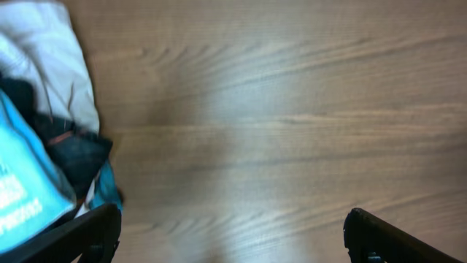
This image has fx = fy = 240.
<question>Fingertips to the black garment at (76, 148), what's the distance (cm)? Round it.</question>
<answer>26</answer>
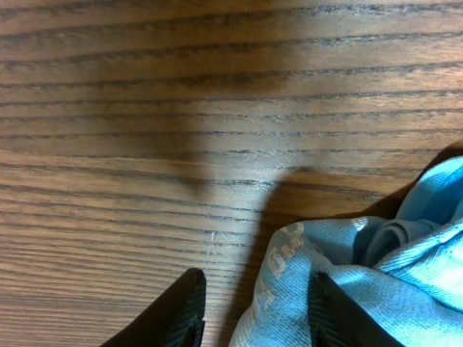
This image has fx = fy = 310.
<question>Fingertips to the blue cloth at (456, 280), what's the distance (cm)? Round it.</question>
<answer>6</answer>
